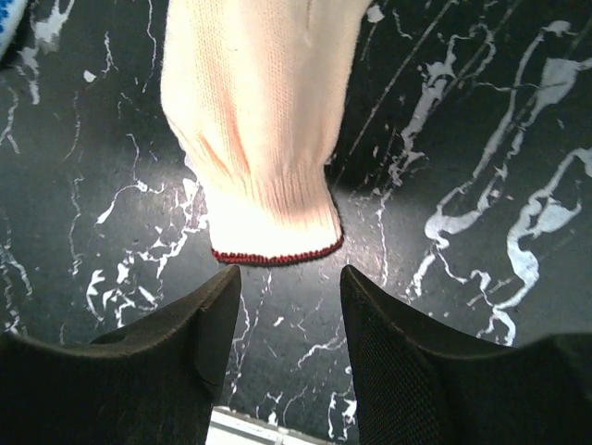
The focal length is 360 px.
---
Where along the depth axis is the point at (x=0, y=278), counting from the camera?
236 millimeters
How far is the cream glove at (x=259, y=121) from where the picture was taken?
151 millimeters
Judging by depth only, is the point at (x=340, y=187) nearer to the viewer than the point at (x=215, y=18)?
No
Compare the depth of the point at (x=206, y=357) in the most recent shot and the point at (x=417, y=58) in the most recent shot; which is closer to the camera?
The point at (x=206, y=357) in the most recent shot
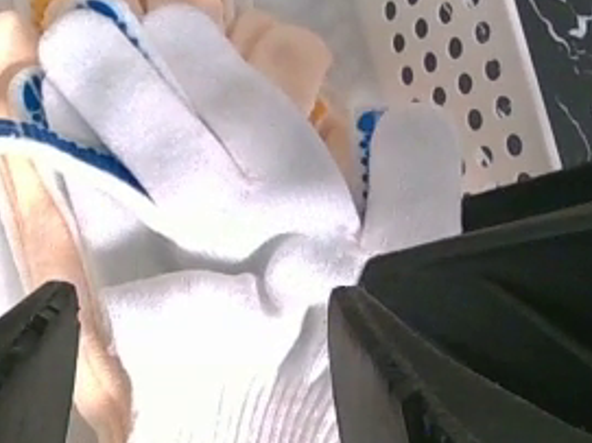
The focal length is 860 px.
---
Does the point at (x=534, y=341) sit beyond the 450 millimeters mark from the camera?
No
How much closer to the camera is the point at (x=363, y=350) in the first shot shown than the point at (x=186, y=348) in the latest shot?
166 millimeters
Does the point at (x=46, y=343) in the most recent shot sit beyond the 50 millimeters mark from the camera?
Yes
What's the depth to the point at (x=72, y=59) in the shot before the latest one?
173 millimeters
